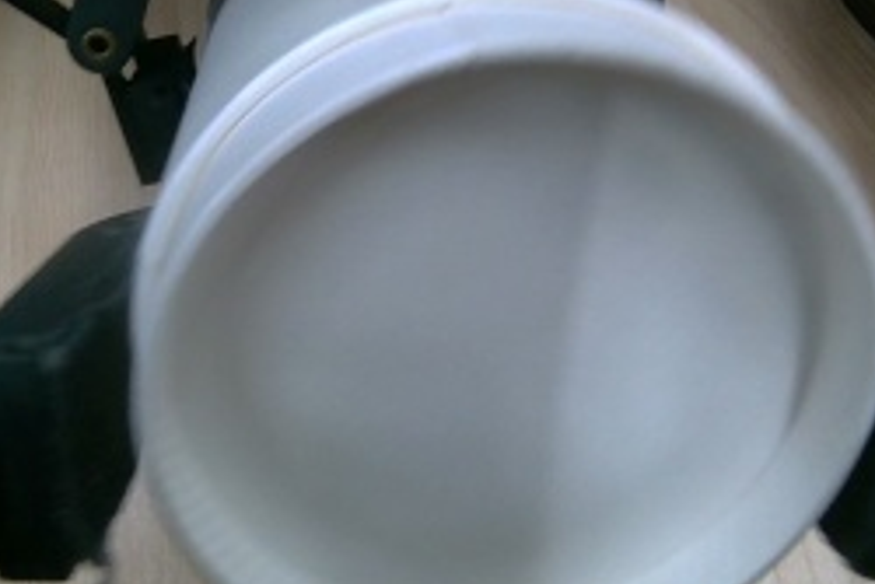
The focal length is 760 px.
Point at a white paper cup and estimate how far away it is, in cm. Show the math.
Pixel: (516, 319)
Endpoints: (165, 185), (871, 412)
Size in the image = √((871 − 165)² + (412 − 185)²) = 742 px
Actual size ≈ 6.5 cm
Distance = focal length × actual size / size in the image = 760 × 6.5 / 742 = 6.7 cm
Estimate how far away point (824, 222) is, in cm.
6.3
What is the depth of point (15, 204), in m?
0.238
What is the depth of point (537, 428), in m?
0.069
